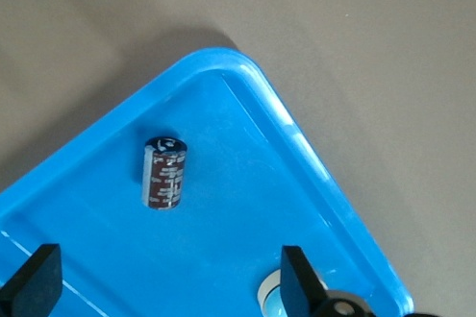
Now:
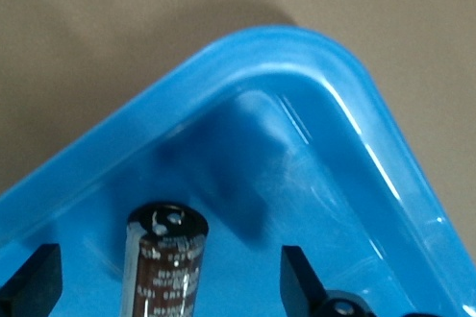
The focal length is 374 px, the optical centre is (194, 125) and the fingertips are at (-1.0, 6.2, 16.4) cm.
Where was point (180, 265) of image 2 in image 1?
[173, 165]
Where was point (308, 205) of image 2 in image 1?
[242, 137]
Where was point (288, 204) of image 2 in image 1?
[231, 137]
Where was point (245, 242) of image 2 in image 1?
[208, 159]
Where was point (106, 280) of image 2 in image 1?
[131, 183]
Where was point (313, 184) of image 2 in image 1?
[245, 126]
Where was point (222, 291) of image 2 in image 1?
[196, 187]
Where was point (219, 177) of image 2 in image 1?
[193, 123]
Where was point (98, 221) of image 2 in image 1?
[127, 148]
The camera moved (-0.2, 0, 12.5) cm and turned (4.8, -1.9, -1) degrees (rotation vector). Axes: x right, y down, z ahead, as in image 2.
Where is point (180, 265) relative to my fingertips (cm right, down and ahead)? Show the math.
Match in image 1: (173, 165)
Lens distortion: small
Corrected for the turn = (173, 165) rotated by (-4.8, 1.9, 1) degrees = (184, 197)
Parallax in y = 197 - 265 = -68 px
Pixels from centre = 197 - 125 = 72 px
Depth = (focal length · move down - pixels from centre · move ahead) / parallax = (374 · 0 - 72 · 12.5) / (-68) = (0 - 900) / (-68) = -900 / (-68) = 13.2 cm
Right of the camera = (x - centre x) · depth / focal length = (180 - 194) · 13.2 / 374 = -0.5 cm
Down from the camera = (y - centre y) · depth / focal length = (265 - 125) · 13.2 / 374 = 4.9 cm
Offset = (right, down, depth) - fingertips = (-0.5, 4.9, 13.2) - (-1.0, 6.2, 16.4) = (0.5, -1.3, -3.2) cm
Would the fingertips close on that exact spot? maybe
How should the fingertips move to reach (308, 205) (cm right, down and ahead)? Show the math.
Match in image 1: (242, 137)
Lens distortion: small
Corrected for the turn = (242, 137) rotated by (-4.8, 1.9, 1) degrees = (255, 170)
Parallax in x = 255 - 308 = -53 px
Pixels from centre = 255 - 194 = 61 px
Depth = (focal length · move right - pixels from centre · move ahead) / parallax = (374 · (-0.2) - 61 · 12.5) / (-53) = (-74.8 - 762.5) / (-53) = -837.3 / (-53) = 15.8 cm
Right of the camera = (x - centre x) · depth / focal length = (308 - 194) · 15.8 / 374 = 4.8 cm
Down from the camera = (y - centre y) · depth / focal length = (205 - 125) · 15.8 / 374 = 3.4 cm
Offset = (right, down, depth) - fingertips = (4.8, 3.4, 15.8) - (-1.0, 6.2, 16.4) = (5.8, -2.8, -0.6) cm
Would the fingertips close on that exact spot? no
